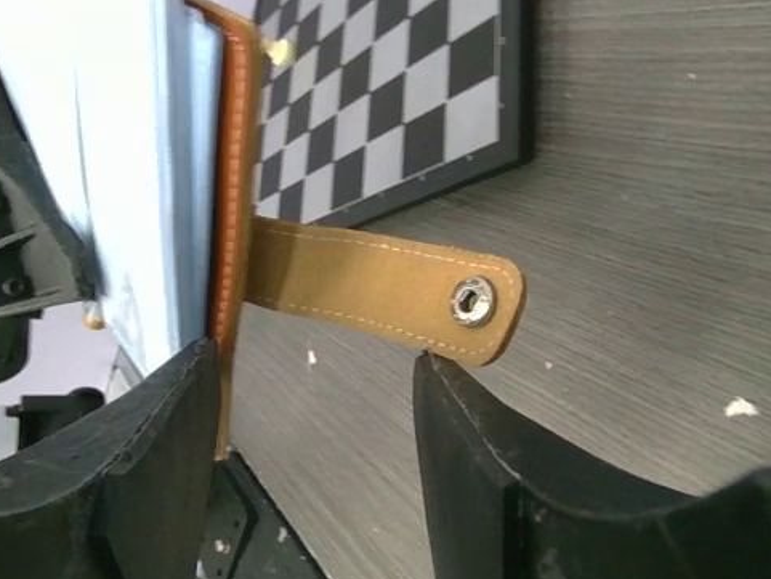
Question: How much left-right adjustment before the fingers are lined up with the card holder at (427, 295)? No need to be exact. Reply in plain English.
Answer: 2 centimeters right.

Question: What's the distance from my viewpoint to the card holder at (427, 295)? No need to be exact. Reply in plain English.
Answer: It's roughly 14 centimeters from the lens.

